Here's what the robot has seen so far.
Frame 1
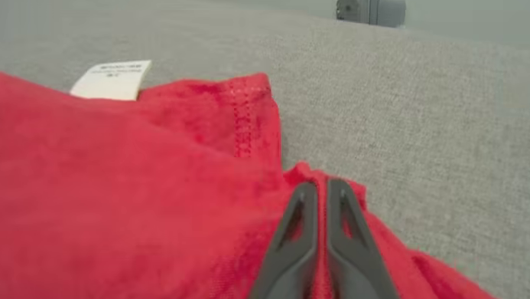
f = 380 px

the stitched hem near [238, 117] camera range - 15.4cm
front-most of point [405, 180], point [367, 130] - point [405, 180]
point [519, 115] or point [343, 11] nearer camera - point [519, 115]
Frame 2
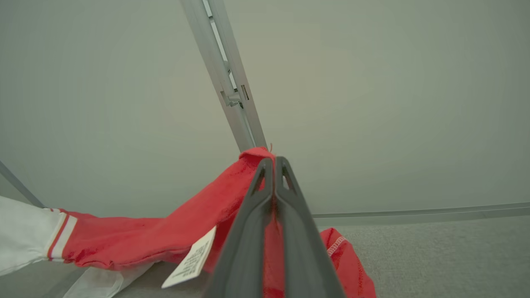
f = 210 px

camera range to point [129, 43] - 43.8cm
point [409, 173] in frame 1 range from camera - 14.6cm
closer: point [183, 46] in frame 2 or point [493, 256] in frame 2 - point [493, 256] in frame 2
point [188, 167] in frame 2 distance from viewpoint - 58.0cm
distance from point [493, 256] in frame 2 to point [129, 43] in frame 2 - 67.9cm
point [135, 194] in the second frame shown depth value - 67.6cm
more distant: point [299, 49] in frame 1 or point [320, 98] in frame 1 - point [299, 49] in frame 1
